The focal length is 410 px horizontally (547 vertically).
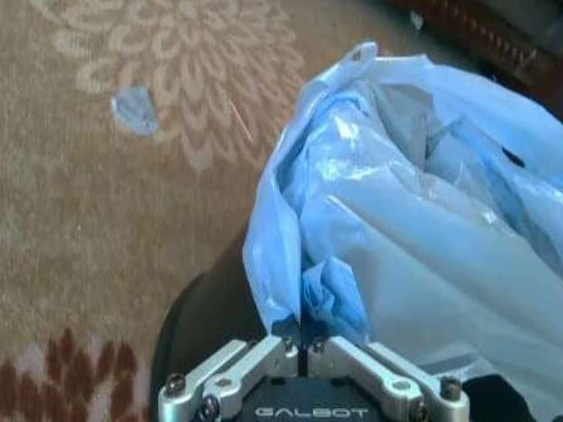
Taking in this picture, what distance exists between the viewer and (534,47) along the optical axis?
3.727 ft

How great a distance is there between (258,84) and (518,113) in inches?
16.60

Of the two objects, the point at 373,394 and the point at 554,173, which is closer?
the point at 373,394

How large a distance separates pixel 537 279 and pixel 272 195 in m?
0.154

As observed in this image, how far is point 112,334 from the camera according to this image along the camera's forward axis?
1.291ft

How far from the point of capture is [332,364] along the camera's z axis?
0.155m

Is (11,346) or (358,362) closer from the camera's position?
(358,362)

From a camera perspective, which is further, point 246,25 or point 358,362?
point 246,25

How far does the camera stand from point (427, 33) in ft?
3.802

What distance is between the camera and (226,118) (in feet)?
1.930

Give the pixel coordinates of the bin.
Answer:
(207, 323)

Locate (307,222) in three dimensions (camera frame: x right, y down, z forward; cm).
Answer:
(1.3, 0.4, 20.4)

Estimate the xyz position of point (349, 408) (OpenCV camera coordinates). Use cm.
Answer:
(2.1, 4.5, 12.7)

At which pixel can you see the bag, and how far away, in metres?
[436, 253], 0.217 metres

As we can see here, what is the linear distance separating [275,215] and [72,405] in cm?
26.0

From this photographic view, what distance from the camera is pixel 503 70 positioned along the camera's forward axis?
3.888 ft

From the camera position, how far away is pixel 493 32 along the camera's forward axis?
105.9cm

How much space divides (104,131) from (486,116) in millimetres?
395

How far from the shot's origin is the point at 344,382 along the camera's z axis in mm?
142
